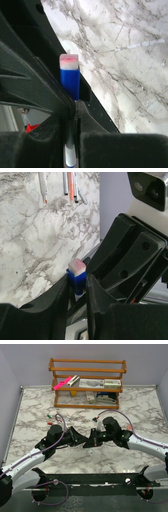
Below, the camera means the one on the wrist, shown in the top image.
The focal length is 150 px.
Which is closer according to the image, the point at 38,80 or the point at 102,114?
the point at 38,80

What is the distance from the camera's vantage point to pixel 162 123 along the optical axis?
231mm

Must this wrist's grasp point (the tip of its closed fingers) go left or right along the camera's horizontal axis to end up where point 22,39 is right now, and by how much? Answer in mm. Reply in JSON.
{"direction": "left", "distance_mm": 35}

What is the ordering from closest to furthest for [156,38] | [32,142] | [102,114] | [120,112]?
[32,142] → [156,38] → [120,112] → [102,114]

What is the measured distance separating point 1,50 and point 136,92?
0.218m

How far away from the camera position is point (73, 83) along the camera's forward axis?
3.79 inches

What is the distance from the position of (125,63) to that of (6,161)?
0.261m

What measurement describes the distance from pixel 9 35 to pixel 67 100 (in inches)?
2.12

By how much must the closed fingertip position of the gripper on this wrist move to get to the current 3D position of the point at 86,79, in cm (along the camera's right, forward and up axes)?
(1.8, 21.1, 2.9)

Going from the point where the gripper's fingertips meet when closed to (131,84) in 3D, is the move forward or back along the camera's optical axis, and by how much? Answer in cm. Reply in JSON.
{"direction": "forward", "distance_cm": 11.6}

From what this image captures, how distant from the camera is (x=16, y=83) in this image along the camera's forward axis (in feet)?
0.358

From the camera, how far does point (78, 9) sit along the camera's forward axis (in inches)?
13.94

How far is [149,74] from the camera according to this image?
0.237 m

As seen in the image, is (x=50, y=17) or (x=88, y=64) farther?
(x=50, y=17)

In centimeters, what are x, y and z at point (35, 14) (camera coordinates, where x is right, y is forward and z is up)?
(-3.7, 11.3, 5.3)

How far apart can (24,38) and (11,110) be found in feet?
7.402

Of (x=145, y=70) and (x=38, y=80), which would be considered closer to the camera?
(x=38, y=80)

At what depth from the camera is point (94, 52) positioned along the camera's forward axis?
0.330 m

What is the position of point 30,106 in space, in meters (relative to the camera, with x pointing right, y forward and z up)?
(-0.039, 0.109, -0.016)

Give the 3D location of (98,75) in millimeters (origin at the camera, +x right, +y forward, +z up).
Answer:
(31, 326, 17)

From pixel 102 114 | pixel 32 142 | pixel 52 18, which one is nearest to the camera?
pixel 32 142

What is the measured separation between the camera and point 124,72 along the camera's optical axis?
10.79 inches

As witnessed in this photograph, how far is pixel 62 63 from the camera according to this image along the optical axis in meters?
0.092

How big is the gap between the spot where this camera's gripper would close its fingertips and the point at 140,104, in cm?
15.1

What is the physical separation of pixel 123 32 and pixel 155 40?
6.1 cm

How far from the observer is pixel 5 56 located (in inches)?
3.97

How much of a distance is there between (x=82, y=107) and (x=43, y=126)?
4.3 cm
